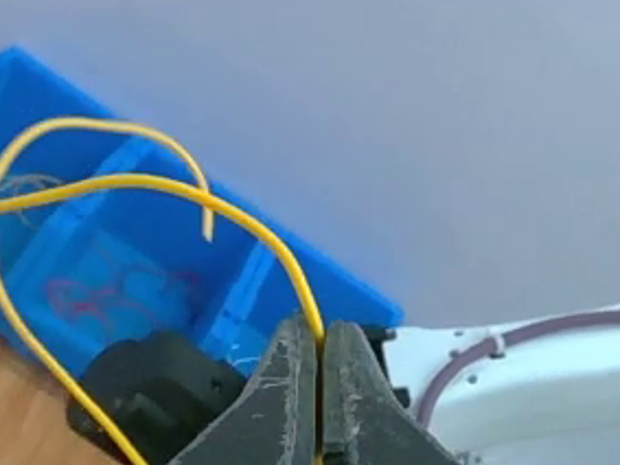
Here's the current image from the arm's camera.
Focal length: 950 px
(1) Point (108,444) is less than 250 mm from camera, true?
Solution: No
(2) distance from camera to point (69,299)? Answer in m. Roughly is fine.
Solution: 0.85 m
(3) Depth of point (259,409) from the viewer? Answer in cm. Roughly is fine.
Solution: 10 cm
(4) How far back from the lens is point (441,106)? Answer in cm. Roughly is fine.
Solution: 86 cm
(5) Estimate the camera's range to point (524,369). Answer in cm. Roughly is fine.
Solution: 49 cm
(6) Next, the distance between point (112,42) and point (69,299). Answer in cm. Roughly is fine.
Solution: 24 cm
